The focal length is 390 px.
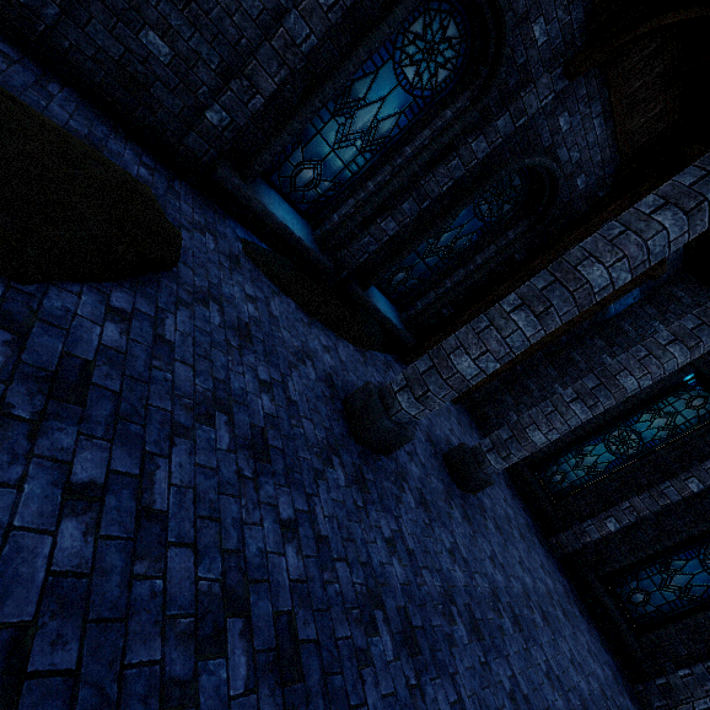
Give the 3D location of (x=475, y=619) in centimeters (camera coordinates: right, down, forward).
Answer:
(142, 310, 456)

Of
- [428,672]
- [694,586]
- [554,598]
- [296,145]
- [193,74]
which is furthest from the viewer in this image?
[694,586]

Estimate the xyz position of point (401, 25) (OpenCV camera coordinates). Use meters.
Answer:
(0.60, -4.28, 5.13)

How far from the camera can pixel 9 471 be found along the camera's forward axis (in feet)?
6.12

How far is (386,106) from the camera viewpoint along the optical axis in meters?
6.18

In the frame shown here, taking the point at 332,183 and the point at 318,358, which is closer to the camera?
the point at 318,358

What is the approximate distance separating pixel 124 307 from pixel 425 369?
10.5 feet

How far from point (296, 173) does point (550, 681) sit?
325 inches

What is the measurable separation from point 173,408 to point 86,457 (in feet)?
2.48

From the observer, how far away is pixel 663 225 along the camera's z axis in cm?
385

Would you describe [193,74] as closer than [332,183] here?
Yes

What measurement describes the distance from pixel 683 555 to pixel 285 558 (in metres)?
10.3

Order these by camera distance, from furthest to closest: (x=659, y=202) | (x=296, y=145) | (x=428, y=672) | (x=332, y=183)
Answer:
(x=332, y=183), (x=296, y=145), (x=659, y=202), (x=428, y=672)

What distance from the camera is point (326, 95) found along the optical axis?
5260 mm

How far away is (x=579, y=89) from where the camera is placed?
6.42 m

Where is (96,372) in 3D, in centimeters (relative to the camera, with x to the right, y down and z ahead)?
(-168, 12, 257)

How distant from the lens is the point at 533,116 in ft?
21.4

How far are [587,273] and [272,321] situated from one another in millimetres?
3698

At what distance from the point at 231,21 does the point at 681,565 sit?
12914 mm

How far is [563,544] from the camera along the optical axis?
31.9 feet

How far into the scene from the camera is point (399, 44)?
5.67m

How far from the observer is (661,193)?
398cm

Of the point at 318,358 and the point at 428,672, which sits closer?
the point at 428,672
